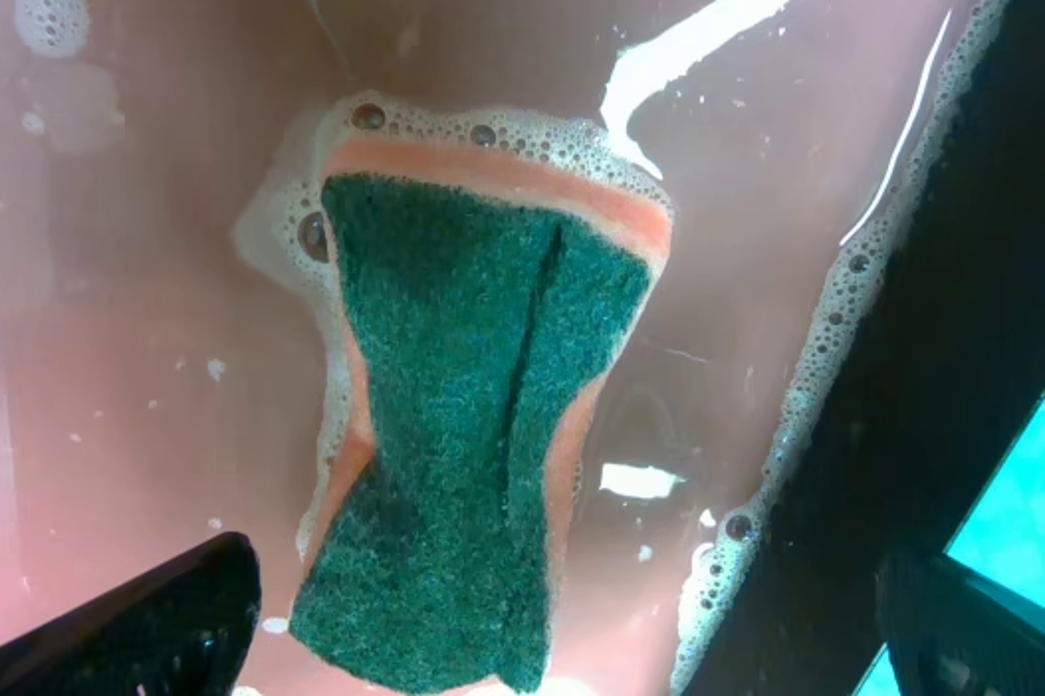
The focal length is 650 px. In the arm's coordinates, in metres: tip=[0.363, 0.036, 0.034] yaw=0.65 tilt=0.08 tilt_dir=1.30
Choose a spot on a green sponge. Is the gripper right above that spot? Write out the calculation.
Green sponge: pixel (470, 419)
Going straight down, the gripper lands at: (561, 524)
Offset right in the image ~ -0.014 m
Offset up in the image ~ 0.021 m
Image right, in the arm's axes = (cos(yaw), sin(yaw)) = (cos(0.65), sin(0.65)) = (0.796, 0.605)
Image up, in the arm's axes = (-sin(yaw), cos(yaw)) = (-0.605, 0.796)
Move = offset right * image right + offset up * image up = -0.014 * (0.796, 0.605) + 0.021 * (-0.605, 0.796) = (-0.024, 0.008) m
Target = tip + move = (0.363, 0.036) + (-0.024, 0.008) = (0.339, 0.044) m
Distance to move = sqrt((-0.024)**2 + 0.008**2) = 0.025 m
Lined up (within 0.02 m)? 0.025 >= 0.02, so no
